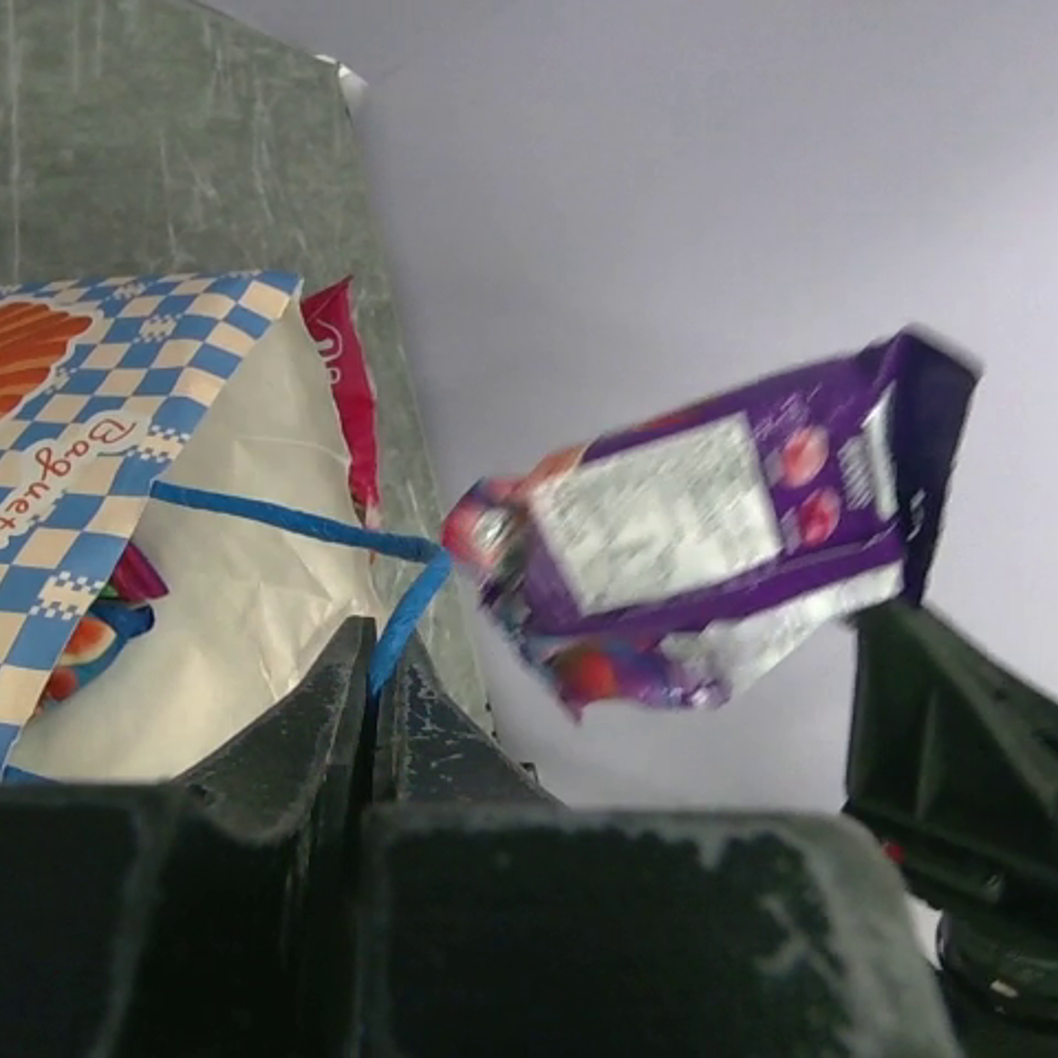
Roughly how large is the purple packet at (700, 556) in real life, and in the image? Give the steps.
Physical size: about 13.9 cm
Edges: (503, 627), (953, 465)
Apparent size = sqrt((953 - 503)^2 + (627 - 465)^2) = 478 px
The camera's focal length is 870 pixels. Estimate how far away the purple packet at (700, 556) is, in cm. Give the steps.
Depth = focal length * physical size / apparent size = 870 * 13.9 / 478 = 25.3 cm
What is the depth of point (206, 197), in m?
0.643
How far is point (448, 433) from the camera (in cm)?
87.3
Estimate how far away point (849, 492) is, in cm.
25.1
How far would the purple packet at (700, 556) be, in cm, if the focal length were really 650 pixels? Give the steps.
Depth = focal length * physical size / apparent size = 650 * 13.9 / 478 = 18.9 cm
